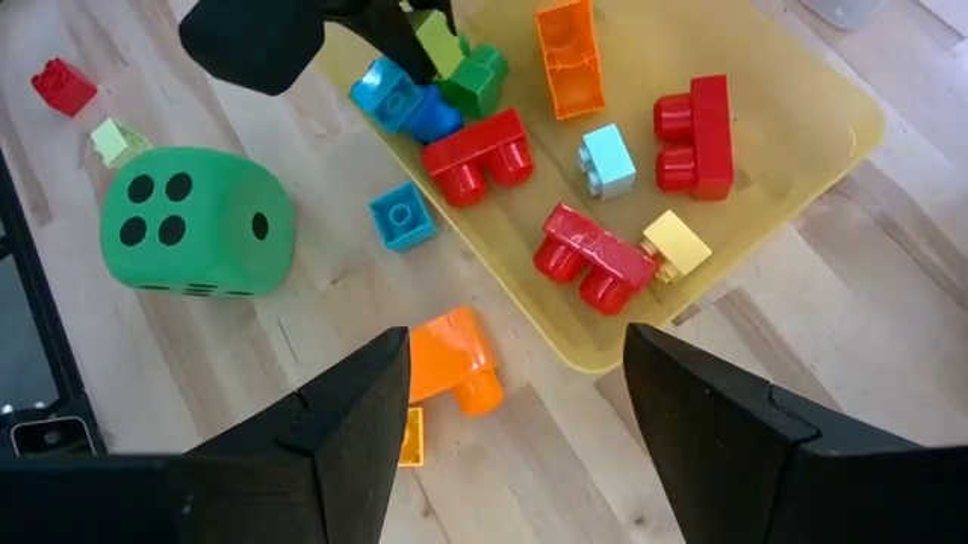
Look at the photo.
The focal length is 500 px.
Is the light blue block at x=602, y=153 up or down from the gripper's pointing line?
Up.
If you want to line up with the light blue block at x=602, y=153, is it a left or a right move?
Right.
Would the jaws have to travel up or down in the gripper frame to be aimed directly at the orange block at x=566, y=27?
Up.
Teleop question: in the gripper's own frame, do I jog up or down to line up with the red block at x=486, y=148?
Up.
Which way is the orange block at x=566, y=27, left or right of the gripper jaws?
Right.
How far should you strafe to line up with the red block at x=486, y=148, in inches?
0.3 in to the left.
